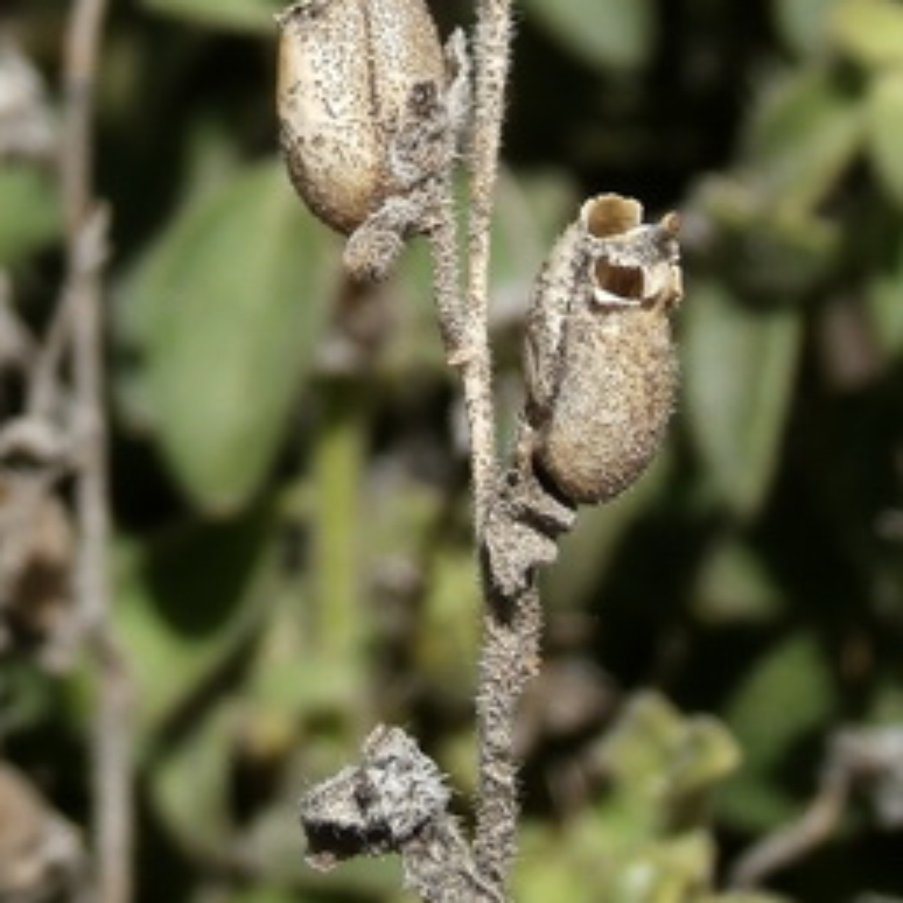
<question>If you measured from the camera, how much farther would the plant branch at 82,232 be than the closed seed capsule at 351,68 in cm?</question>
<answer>5.1</answer>
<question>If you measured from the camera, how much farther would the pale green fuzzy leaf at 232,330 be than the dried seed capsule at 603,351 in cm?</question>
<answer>7.6</answer>
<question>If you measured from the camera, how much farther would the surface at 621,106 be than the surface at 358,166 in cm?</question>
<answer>10.7</answer>
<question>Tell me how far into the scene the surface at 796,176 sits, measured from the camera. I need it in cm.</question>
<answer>24.4</answer>
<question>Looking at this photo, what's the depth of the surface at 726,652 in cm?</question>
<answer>24.7</answer>
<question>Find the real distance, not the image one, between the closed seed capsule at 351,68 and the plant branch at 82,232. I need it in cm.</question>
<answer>5.3</answer>
